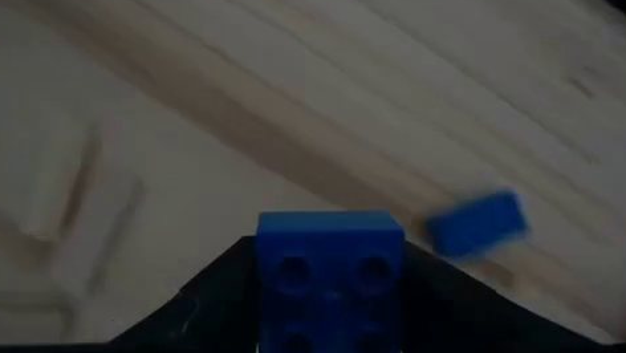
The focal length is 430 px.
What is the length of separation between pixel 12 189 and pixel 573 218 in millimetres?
398

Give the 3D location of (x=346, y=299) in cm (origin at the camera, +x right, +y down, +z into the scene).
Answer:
(0.7, 2.5, 8.9)

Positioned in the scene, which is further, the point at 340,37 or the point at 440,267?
the point at 340,37

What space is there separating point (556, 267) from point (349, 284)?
31.0cm

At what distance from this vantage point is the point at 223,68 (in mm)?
292

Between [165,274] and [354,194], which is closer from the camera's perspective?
[165,274]

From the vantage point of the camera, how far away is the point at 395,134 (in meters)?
0.32

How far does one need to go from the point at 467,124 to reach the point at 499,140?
0.03 metres

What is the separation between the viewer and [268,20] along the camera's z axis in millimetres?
304

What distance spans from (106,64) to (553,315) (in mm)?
367

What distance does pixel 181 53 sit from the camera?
0.29 m

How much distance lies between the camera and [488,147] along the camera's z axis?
0.34m

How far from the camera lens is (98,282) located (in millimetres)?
256

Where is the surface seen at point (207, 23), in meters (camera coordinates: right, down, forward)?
(-0.073, -0.105, 0.293)

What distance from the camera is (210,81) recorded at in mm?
289

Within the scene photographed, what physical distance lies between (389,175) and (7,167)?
0.818 feet

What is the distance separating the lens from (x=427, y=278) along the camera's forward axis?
8.3cm

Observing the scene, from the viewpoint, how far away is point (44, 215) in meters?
0.24

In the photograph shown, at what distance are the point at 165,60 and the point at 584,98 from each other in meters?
0.33

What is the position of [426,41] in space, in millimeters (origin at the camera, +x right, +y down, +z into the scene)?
(85, -102, 332)

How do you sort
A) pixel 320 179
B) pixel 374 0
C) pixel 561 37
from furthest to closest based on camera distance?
pixel 561 37 → pixel 374 0 → pixel 320 179

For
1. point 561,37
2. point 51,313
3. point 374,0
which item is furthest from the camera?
point 561,37
